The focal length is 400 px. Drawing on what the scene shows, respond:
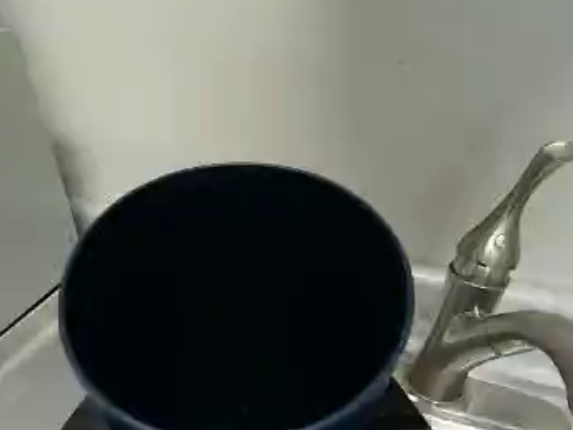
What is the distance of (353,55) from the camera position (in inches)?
16.52

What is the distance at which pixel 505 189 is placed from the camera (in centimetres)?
43.6

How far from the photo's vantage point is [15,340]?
434mm

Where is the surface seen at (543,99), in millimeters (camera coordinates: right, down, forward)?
(222, -97, 398)

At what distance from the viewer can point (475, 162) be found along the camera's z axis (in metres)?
0.432

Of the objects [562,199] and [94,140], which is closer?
[562,199]

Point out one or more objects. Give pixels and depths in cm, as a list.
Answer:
- tray [0,397]: 37.0 cm

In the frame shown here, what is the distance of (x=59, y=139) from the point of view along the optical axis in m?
0.550

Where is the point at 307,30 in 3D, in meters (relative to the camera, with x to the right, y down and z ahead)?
(0.016, -0.171, 0.421)

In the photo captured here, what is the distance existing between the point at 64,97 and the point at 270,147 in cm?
28.1

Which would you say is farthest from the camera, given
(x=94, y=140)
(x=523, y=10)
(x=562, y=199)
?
(x=94, y=140)

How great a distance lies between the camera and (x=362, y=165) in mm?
461

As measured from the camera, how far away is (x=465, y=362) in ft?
1.164

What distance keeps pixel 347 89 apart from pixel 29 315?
17.90 inches

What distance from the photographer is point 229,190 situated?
12.8cm

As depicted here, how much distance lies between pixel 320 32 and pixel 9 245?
0.399 meters

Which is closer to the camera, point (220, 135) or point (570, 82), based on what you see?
point (570, 82)

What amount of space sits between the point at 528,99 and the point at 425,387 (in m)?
0.283
